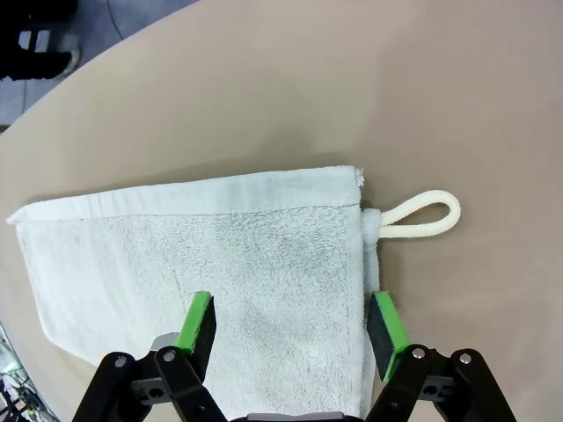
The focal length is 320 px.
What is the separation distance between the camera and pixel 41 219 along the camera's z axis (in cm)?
24.3

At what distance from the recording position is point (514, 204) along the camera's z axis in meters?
0.117

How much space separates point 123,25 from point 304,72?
1.549 meters

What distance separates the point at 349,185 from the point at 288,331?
0.299ft

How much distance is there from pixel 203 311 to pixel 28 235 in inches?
11.23

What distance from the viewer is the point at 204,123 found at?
163 mm

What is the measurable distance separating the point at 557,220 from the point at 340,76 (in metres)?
0.123

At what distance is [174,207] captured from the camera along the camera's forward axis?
179mm

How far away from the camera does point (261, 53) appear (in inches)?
5.57

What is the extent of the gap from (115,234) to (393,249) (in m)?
0.179

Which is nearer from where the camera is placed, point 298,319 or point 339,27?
point 339,27

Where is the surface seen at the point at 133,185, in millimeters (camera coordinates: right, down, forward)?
(-98, -21, 194)

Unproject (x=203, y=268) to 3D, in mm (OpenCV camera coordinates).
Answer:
(-46, 30, 183)

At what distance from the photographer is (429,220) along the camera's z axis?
0.443 ft

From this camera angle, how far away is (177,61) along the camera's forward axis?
0.522 ft

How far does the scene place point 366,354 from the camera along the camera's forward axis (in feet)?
0.520

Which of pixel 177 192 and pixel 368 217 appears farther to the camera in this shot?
pixel 177 192

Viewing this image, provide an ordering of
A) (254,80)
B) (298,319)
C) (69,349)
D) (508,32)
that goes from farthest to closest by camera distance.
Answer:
1. (69,349)
2. (298,319)
3. (254,80)
4. (508,32)

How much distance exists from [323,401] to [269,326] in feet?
0.195

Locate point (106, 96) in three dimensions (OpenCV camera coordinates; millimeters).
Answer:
(-120, -83, 184)

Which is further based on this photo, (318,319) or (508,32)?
(318,319)

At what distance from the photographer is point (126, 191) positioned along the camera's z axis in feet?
0.620

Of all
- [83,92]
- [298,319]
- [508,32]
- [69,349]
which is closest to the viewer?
[508,32]
